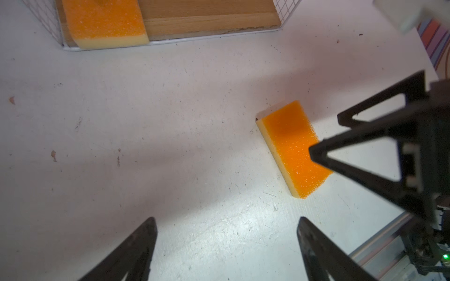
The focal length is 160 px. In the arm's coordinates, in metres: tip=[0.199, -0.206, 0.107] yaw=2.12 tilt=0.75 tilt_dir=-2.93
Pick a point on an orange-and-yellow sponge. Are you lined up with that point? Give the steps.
Orange-and-yellow sponge: pixel (286, 130)
Spot straight below the gripper: (199, 204)
Offset right in the picture ≈ 0.113 m
Offset up in the picture ≈ 0.087 m
Picture right, in the arm's axes = (cos(yaw), sin(yaw)) = (cos(2.12), sin(2.12)) = (-0.522, 0.853)
Picture up, in the arm's axes = (-sin(yaw), cos(yaw)) = (-0.853, -0.522)
Move = offset right × picture right + offset up × picture up = 0.113 × (-0.522, 0.853) + 0.087 × (-0.853, -0.522) = (-0.133, 0.051) m
Goal = tip + move = (0.199, -0.206) + (-0.133, 0.051) = (0.066, -0.155) m
Length of the move = √((-0.133)² + 0.051²) = 0.142 m
Lined up (within 0.02 m)? 0.142 ≥ 0.02, so no
